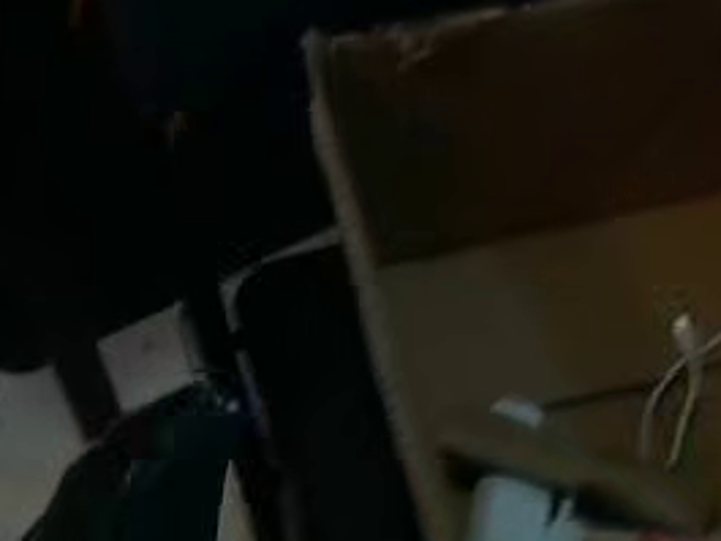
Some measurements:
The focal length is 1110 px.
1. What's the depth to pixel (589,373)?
The depth at pixel (589,373) is 63.5 centimeters.
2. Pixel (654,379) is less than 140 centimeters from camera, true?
Yes.
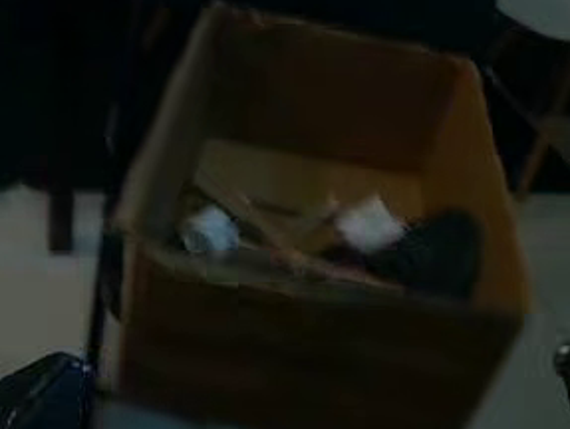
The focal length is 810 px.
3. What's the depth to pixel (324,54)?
The depth at pixel (324,54) is 99.2 centimeters.
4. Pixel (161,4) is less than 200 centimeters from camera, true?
Yes.
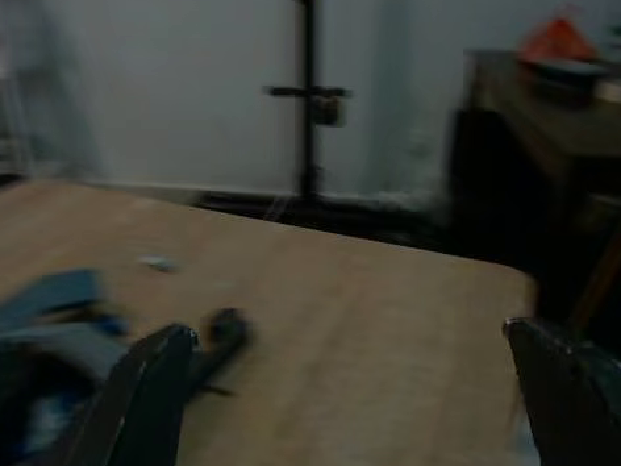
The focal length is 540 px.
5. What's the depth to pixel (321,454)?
The depth at pixel (321,454) is 32.1 centimeters.
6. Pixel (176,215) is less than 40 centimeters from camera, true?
No.
